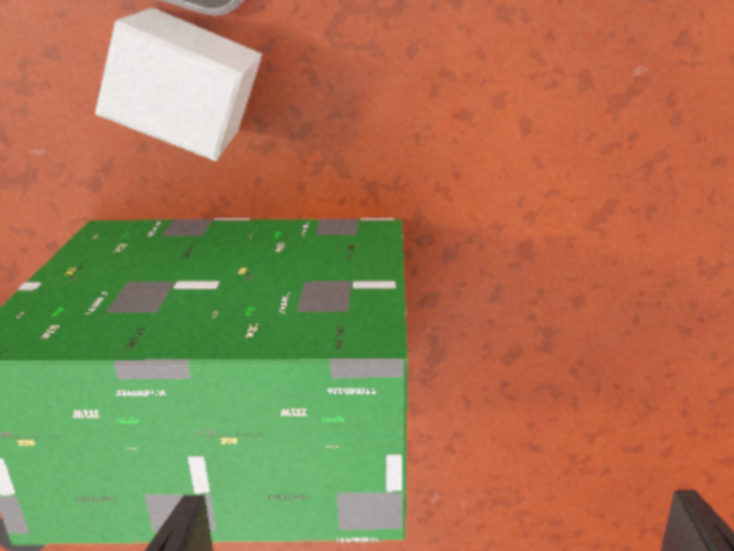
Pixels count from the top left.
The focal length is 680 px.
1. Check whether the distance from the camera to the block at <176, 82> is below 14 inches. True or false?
true
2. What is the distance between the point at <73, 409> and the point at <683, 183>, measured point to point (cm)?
20.0 centimeters
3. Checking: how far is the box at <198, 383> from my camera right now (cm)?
16.5 centimeters
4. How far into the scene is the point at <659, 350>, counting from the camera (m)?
0.260 meters
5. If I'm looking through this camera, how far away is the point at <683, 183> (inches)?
9.0 inches
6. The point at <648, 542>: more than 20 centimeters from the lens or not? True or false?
true
